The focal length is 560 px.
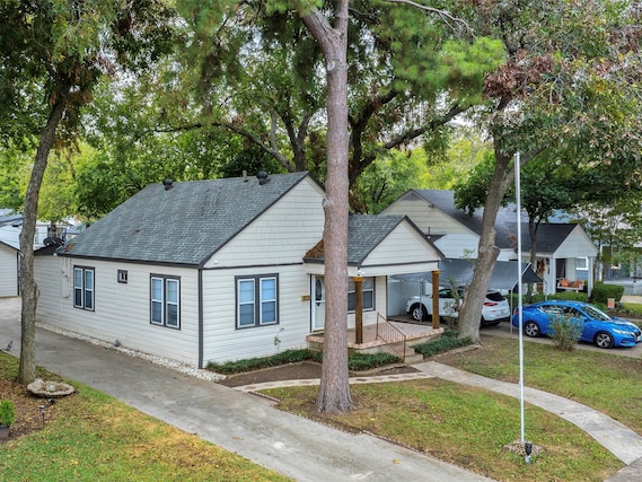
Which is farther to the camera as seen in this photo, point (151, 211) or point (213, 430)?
point (151, 211)

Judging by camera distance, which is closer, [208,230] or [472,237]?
[208,230]

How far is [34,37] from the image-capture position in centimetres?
1164

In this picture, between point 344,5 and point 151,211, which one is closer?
point 344,5

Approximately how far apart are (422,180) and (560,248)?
79.3 ft

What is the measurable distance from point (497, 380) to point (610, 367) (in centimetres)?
385

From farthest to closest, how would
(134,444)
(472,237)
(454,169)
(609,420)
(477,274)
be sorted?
(454,169) > (472,237) > (477,274) > (609,420) > (134,444)

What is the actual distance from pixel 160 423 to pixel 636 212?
2231 centimetres

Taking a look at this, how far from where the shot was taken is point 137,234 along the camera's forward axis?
60.1ft

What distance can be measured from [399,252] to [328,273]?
233 inches

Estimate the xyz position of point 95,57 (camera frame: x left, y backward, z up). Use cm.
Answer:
(501, -1262, 408)

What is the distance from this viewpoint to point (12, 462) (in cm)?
835

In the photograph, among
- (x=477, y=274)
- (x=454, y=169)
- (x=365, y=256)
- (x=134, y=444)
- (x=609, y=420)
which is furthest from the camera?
(x=454, y=169)

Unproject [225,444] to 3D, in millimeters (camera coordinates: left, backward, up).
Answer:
(1591, -9395, -3373)

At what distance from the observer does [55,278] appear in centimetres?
2071

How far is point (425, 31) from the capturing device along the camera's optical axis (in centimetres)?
1334

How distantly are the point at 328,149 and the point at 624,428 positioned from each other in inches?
308

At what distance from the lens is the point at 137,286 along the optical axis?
54.8ft

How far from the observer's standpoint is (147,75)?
20.0 m

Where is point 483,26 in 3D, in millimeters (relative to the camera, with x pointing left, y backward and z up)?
(-4434, -15285, 5849)

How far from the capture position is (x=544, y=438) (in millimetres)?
9794

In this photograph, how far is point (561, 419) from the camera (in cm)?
1090

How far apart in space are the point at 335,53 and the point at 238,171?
1588 cm
